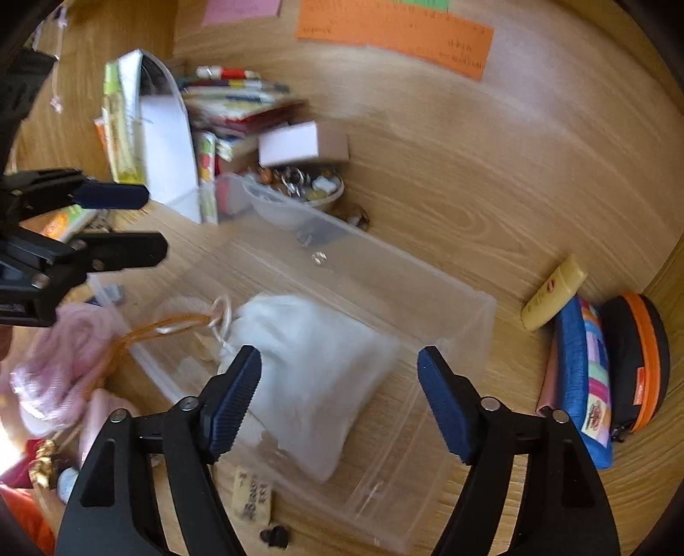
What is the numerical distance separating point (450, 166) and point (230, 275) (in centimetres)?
24.7

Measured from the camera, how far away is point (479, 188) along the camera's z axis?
0.771 ft

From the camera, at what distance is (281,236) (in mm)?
256

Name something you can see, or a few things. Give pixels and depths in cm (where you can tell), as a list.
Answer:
- clear plastic bin (449, 342)
- yellow tube (552, 295): 21.3 cm
- white drawstring pouch (316, 377)

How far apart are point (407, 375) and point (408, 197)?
192mm

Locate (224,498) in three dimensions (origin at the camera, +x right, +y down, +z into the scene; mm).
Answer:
(-73, 137, 116)

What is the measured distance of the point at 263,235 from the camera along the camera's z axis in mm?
278

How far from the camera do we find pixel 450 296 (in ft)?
0.574

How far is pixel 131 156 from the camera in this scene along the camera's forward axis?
0.242 m

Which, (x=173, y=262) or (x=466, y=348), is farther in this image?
(x=173, y=262)

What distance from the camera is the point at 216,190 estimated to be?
0.728ft

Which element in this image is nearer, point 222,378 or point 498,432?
point 498,432

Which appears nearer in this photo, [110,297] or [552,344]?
[110,297]

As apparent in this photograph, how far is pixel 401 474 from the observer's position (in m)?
0.144

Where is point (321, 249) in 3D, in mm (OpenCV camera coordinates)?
(-14, -29, 221)

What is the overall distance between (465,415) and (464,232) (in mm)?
253

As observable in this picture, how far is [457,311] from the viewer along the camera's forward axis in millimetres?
179

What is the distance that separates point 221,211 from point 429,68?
0.272 m
